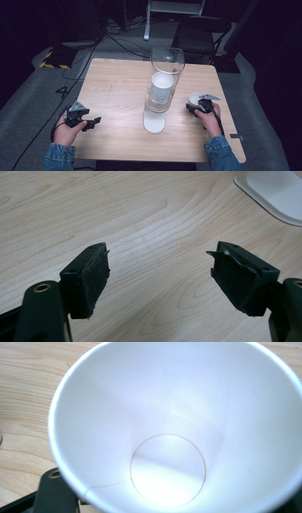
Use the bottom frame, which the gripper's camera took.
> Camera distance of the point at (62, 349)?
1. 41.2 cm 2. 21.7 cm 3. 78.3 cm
2. 21.7 cm
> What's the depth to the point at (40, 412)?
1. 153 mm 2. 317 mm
1. 153 mm
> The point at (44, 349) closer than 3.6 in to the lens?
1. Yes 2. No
2. No
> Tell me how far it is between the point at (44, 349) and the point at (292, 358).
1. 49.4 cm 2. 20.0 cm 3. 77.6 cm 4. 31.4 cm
4. 31.4 cm
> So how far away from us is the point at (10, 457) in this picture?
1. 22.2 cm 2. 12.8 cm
2. 12.8 cm
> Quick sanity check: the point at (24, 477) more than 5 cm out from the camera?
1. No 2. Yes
2. Yes
